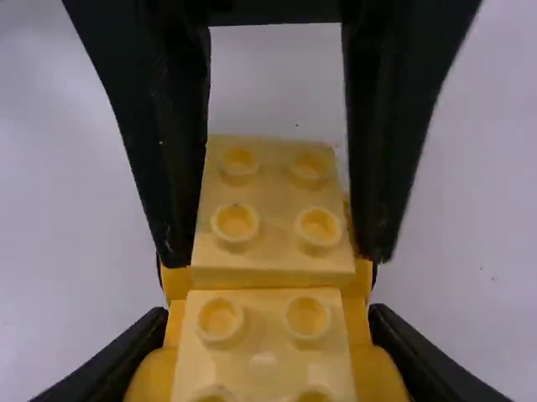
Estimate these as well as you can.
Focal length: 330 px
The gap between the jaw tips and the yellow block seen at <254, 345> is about 4 cm.
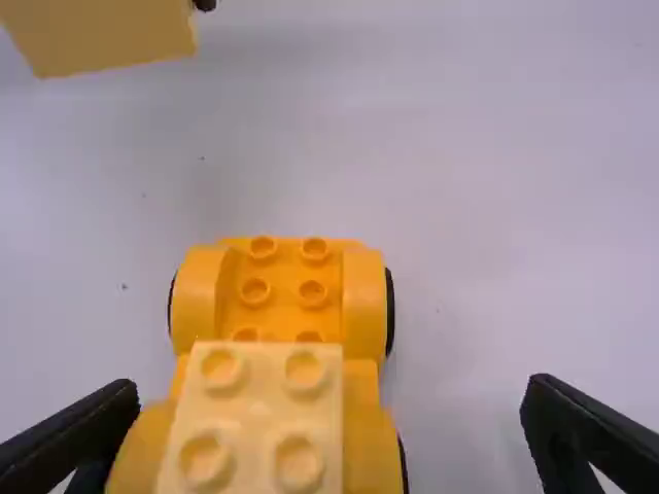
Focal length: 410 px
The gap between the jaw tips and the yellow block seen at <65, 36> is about 9 cm.
